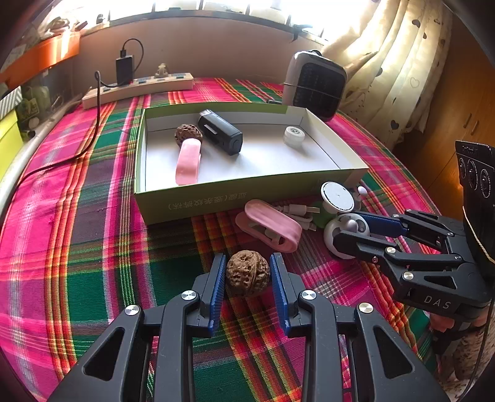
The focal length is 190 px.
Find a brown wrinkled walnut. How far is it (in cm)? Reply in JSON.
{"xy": [247, 272], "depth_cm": 10.2}
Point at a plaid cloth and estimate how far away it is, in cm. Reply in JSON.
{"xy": [93, 247], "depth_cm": 10.9}
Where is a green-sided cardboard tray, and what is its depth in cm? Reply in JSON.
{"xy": [247, 189], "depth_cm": 14.0}
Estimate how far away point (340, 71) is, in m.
0.25
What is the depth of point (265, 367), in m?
0.09
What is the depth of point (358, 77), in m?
0.48
